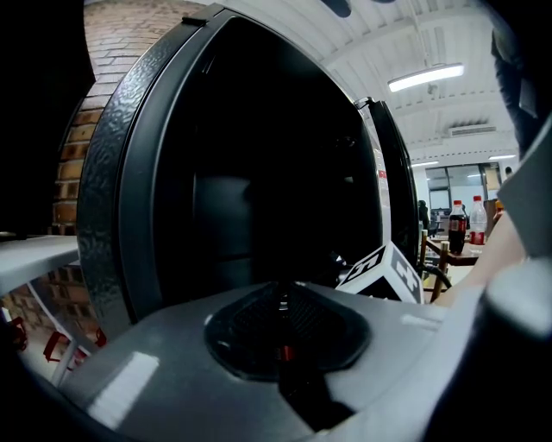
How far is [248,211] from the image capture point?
0.401 metres

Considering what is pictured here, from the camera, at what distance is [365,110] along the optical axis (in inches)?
71.45

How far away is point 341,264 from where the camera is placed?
0.287 meters

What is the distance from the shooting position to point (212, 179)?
334 mm

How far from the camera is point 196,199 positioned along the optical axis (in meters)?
0.307

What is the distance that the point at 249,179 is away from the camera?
40.3 cm

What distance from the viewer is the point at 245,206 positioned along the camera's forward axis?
1.297ft

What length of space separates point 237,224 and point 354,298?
36.1cm

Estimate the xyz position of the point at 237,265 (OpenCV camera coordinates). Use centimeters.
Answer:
(-12.6, 14.4, 37.6)

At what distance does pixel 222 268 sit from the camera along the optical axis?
13.66 inches

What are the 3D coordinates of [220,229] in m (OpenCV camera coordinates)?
(-0.165, 0.030, 0.349)

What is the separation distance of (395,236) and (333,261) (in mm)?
154

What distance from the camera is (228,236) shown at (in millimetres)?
362

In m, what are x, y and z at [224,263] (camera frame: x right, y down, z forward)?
(-0.158, 0.132, 0.352)

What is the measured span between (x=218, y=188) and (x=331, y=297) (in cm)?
36.8
